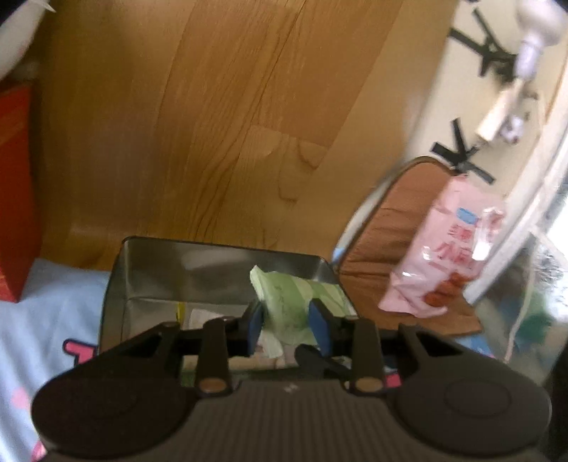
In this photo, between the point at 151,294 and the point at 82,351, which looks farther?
the point at 151,294

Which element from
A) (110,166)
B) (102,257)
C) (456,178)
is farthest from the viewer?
(456,178)

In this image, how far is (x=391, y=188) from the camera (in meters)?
0.336

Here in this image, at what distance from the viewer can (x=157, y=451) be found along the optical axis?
0.035 meters

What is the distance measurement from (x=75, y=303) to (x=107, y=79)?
0.213 m

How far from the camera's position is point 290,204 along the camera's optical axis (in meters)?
0.316

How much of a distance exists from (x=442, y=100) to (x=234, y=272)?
33.8cm

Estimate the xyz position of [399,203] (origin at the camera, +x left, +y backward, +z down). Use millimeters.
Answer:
(-155, -349, -58)

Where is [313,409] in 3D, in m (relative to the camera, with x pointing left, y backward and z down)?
(-0.005, -0.051, 0.037)

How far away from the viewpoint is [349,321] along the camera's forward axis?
10.4cm

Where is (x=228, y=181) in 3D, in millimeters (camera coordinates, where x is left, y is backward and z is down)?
(65, -269, -67)

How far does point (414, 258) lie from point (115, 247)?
38.9cm

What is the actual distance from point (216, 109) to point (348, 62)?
0.132 m

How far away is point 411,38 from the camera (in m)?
0.192

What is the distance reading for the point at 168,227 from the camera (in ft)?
0.937

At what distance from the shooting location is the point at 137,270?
0.211 metres

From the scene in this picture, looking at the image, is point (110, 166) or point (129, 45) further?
point (110, 166)

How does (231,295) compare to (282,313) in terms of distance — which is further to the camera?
(231,295)

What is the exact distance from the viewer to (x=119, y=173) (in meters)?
0.221

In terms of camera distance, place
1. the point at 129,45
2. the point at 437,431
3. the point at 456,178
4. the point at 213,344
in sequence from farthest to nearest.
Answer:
the point at 456,178 > the point at 129,45 > the point at 213,344 > the point at 437,431

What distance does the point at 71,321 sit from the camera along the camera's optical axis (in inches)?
6.95

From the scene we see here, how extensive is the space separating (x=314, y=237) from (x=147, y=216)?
22.1 cm

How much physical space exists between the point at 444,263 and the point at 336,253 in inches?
6.49
